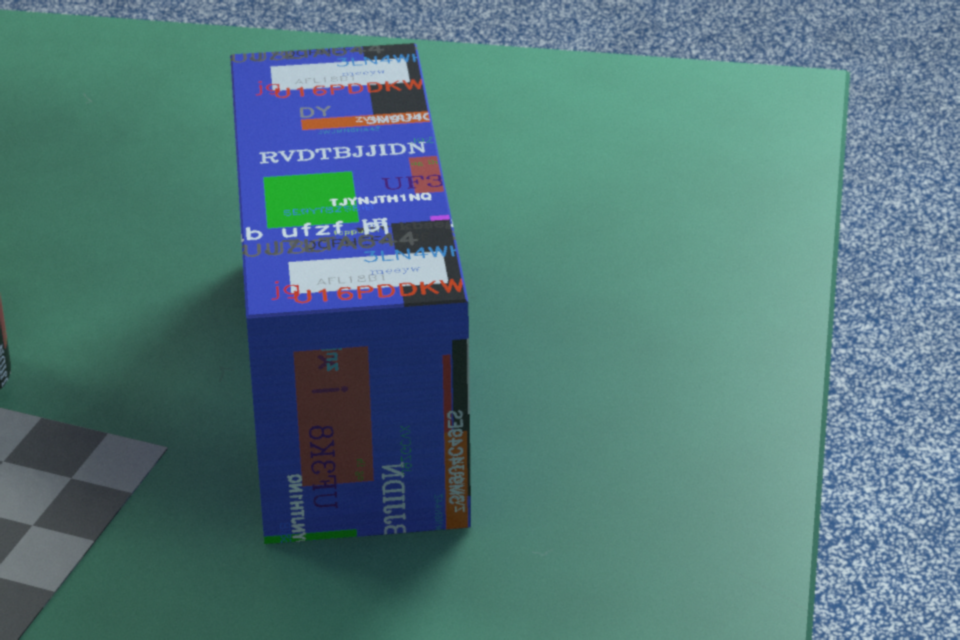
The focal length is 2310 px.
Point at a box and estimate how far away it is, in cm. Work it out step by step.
Position in the image: (350, 296)
Edges: (245, 299), (464, 282)
Apparent size = √((464 − 245)² + (299 − 282)²) = 220 px
Real size ≈ 6.8 cm
Depth = focal length × real size / apparent size = 2310 × 6.8 / 220 = 71.4 cm
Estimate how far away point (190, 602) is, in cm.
73.3
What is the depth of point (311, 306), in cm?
70.7
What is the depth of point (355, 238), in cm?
73.8
